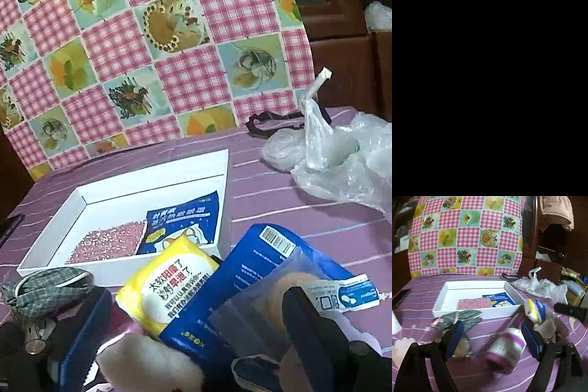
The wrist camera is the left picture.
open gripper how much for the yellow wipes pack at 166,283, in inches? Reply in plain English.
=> The yellow wipes pack at 166,283 is approximately 1.4 in in width.
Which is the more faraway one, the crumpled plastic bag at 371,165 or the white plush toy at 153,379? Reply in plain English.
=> Measured from the camera, the farther of the crumpled plastic bag at 371,165 and the white plush toy at 153,379 is the crumpled plastic bag.
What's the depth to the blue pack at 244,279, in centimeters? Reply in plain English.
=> The distance from the camera to the blue pack at 244,279 is 18.8 cm.
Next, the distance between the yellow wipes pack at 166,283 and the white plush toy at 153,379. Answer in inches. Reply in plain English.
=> Going straight from the yellow wipes pack at 166,283 to the white plush toy at 153,379 covers 2.5 in.
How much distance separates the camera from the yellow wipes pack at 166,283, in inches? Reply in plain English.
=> Looking through the camera, the yellow wipes pack at 166,283 is about 6.9 in away.
